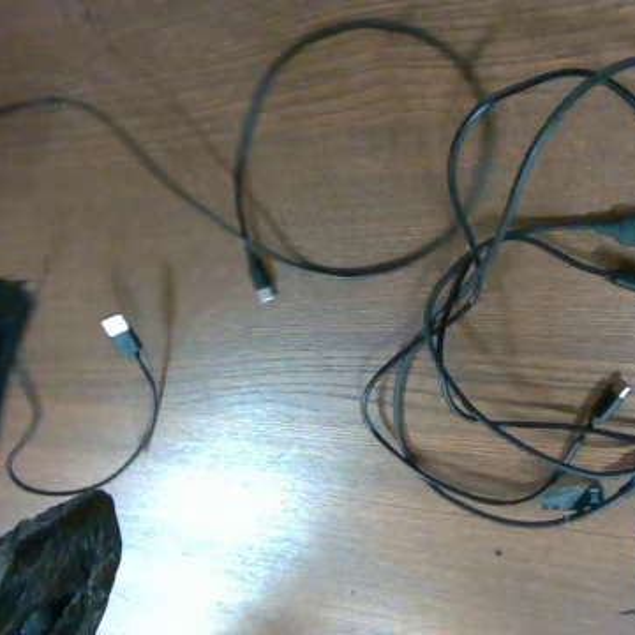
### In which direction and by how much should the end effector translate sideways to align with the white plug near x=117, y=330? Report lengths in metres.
Best guess: 0.193 metres left.

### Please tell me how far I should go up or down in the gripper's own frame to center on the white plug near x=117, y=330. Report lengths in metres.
Move the gripper 0.105 metres down.

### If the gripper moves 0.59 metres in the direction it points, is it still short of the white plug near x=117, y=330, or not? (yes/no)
no

